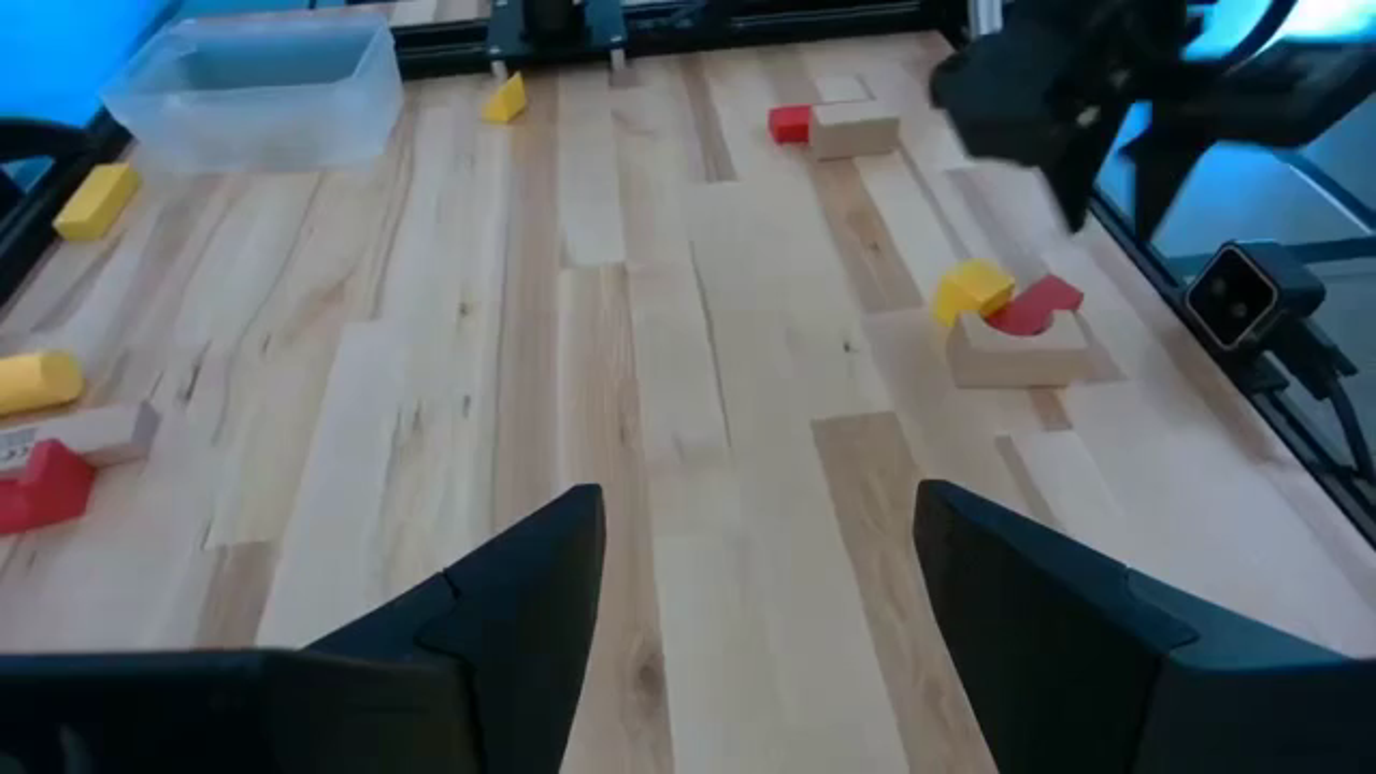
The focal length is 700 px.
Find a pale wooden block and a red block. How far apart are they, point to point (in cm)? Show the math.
Pale wooden block: at (996, 357), depth: about 36.2 cm
Red block: at (39, 497), depth: about 33.0 cm
Offset in the image plane: about 47.5 cm
Depth offset = 36.2 - 33.0 = 3.2 cm
Straight-line distance = sqrt(offset in the image plane^2 + depth offset^2) = sqrt(47.5^2 + 3.2^2) = 47.6 cm
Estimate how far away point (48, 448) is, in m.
0.34
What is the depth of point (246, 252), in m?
0.48
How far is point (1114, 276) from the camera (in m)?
0.43
